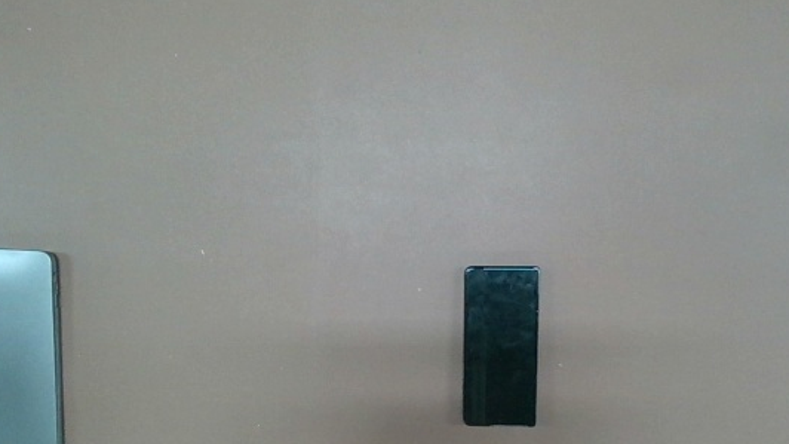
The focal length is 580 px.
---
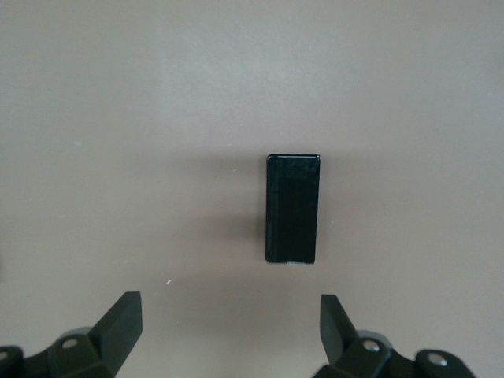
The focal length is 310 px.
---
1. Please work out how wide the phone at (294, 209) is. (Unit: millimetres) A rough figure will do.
71 millimetres
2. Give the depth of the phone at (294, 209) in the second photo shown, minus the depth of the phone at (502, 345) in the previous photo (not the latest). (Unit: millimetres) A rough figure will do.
-133 millimetres
